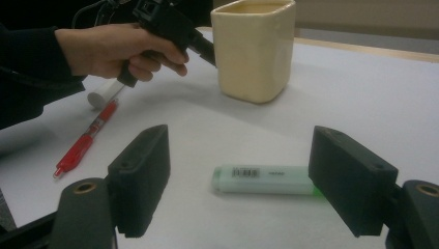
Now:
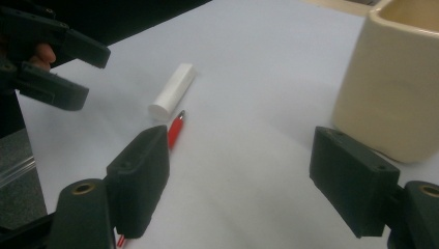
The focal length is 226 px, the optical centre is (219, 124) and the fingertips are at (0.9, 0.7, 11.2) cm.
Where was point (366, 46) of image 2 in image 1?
[216, 29]
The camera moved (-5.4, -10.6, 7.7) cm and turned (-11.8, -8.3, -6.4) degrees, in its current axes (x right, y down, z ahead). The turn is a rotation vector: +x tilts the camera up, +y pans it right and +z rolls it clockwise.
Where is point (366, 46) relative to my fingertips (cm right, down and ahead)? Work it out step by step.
In image 1: (216, 29)
Lens distortion: small
Without the rotation = (216, 29) rotated by (11.8, 8.3, 6.4) degrees = (266, -31)
Disparity in x = 266 − 366 = -100 px
Pixels from centre = 266 − 219 = 47 px
Depth = (focal length × move right − pixels from centre × move ahead) ÷ disparity = (226 × (-5.4) − 47 × 7.7) ÷ (-100) = (-1220.4 − 361.9) ÷ (-100) = -1582.3 ÷ (-100) = 15.8 cm
Right of the camera = (x − centre x) × depth ÷ focal length = (366 − 219) × 15.8 ÷ 226 = 10.3 cm
Down from the camera = (y − centre y) × depth ÷ focal length = (46 − 124) × 15.8 ÷ 226 = -5.5 cm
Offset = (right, down, depth) − fingertips = (10.3, -5.5, 15.8) − (0.9, 0.7, 11.2) = (9.4, -6.2, 4.6) cm
Between the fingers? no
